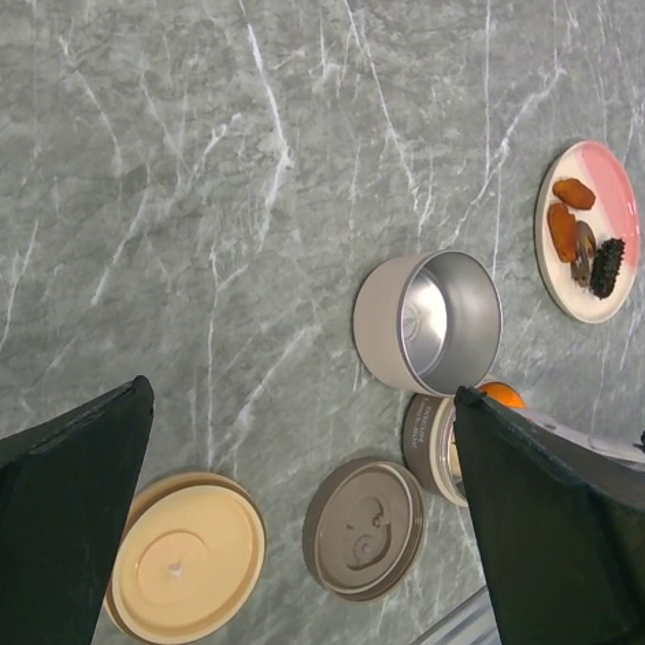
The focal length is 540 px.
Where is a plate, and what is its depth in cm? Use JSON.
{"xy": [590, 163], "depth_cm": 62.0}
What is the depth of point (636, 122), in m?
0.695
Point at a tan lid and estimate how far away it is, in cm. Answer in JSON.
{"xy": [189, 562], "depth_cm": 35.6}
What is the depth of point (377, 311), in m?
0.408
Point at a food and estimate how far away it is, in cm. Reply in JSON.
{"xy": [568, 191], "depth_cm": 57.8}
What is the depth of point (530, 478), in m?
0.094
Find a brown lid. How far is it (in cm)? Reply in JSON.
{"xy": [366, 516], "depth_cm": 44.9}
